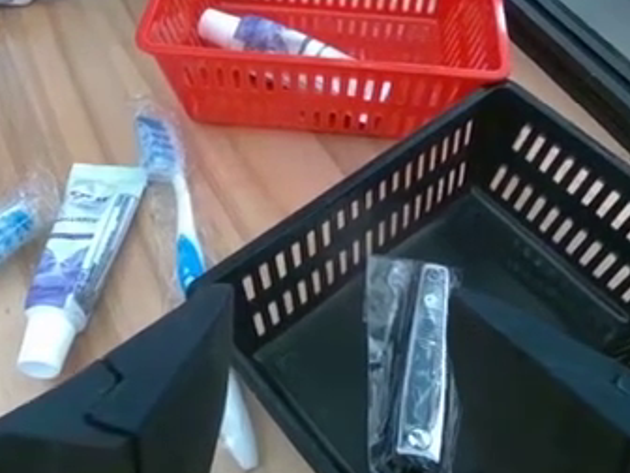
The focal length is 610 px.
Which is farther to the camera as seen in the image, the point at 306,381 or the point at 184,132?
the point at 184,132

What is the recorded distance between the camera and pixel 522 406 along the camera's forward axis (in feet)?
0.27

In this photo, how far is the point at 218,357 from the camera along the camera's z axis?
0.303ft

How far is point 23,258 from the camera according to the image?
0.25 metres

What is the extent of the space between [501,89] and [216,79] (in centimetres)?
11.9

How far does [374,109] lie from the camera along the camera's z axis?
0.874 feet

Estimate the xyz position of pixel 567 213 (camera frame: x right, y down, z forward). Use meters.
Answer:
(0.100, -0.010, 0.245)

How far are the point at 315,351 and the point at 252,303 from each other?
0.126ft

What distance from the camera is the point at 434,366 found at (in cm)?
22.2

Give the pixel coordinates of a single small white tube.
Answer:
(276, 42)

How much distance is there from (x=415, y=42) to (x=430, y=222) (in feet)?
0.38

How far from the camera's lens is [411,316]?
0.23 meters

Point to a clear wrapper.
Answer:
[407, 368]

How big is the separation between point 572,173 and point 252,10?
0.19 metres

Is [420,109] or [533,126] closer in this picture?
[533,126]

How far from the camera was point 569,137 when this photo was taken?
9.00 inches

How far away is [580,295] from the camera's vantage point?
250 millimetres

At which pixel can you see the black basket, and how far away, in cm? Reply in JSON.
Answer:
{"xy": [507, 265], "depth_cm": 25.6}

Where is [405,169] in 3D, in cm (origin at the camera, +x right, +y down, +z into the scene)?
(3.3, -2.5, 22.5)

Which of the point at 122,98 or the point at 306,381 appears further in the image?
the point at 122,98
